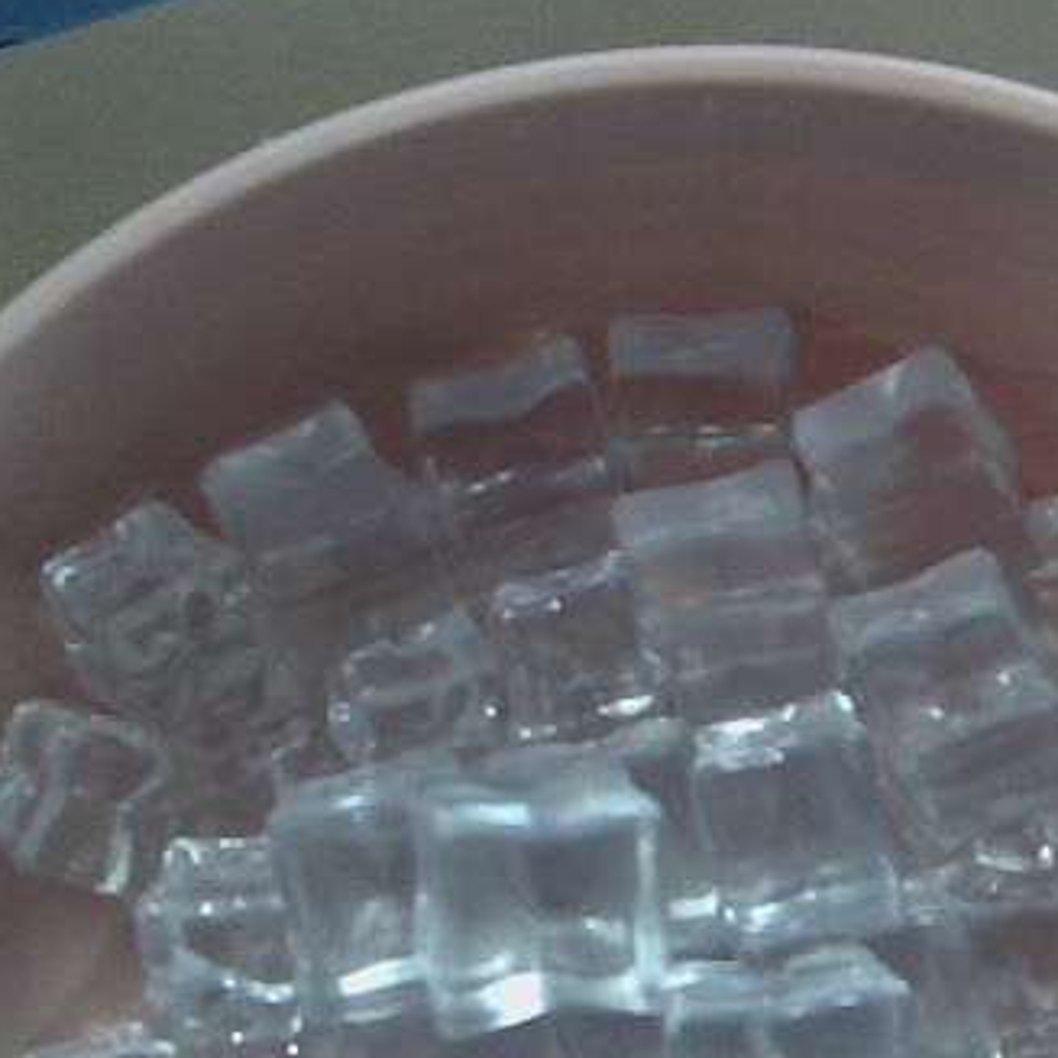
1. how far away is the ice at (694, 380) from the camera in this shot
approx. 7.4 inches
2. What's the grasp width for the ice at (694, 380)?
approx. 0.9 inches
